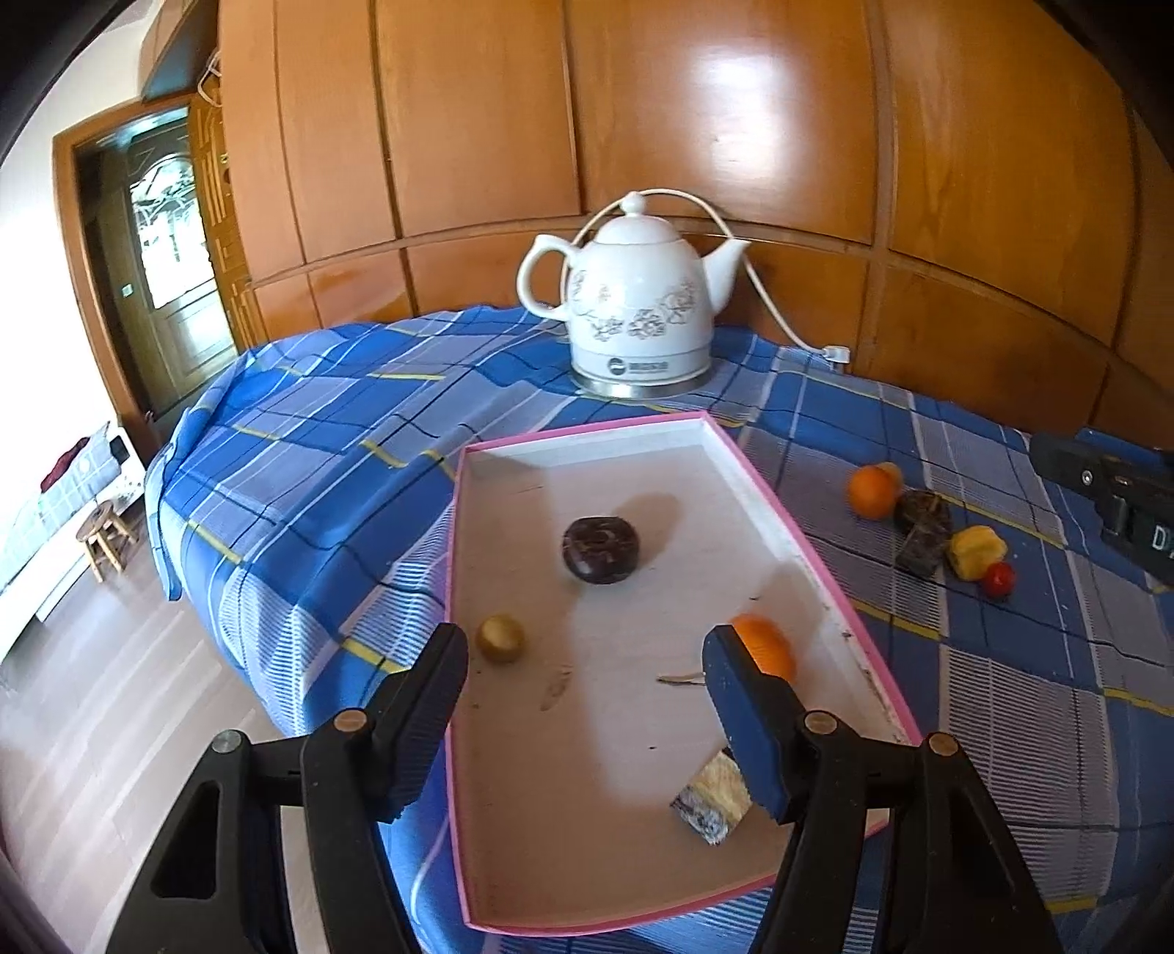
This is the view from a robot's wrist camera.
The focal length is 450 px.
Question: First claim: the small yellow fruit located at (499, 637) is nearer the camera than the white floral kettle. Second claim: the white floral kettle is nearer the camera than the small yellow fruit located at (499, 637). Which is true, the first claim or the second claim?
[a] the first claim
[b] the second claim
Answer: a

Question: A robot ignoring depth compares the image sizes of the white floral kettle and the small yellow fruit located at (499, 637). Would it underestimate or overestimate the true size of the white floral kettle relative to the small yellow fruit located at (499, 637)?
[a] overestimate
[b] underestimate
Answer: b

